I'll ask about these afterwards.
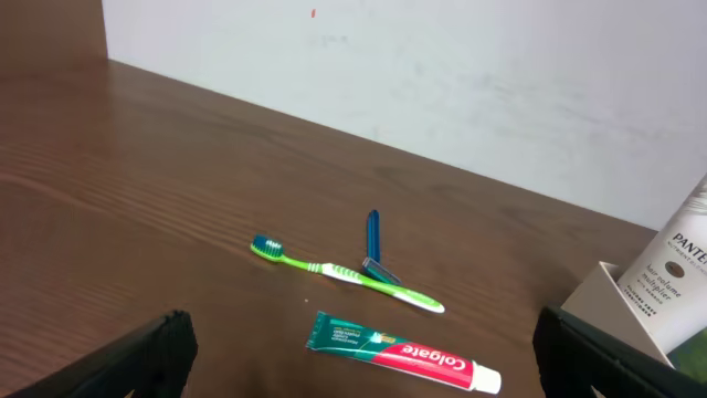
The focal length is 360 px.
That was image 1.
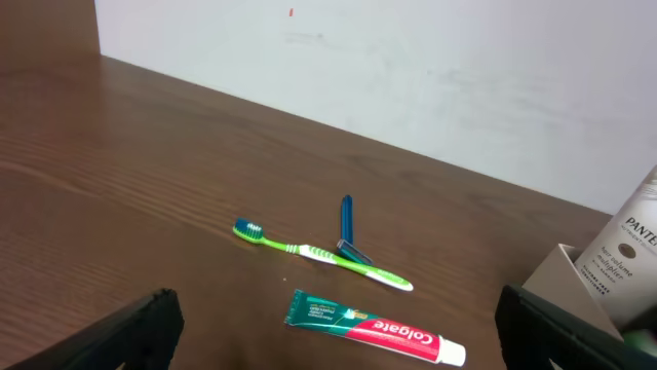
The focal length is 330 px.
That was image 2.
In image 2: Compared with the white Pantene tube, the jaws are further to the left in the image.
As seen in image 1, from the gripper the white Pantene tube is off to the right.
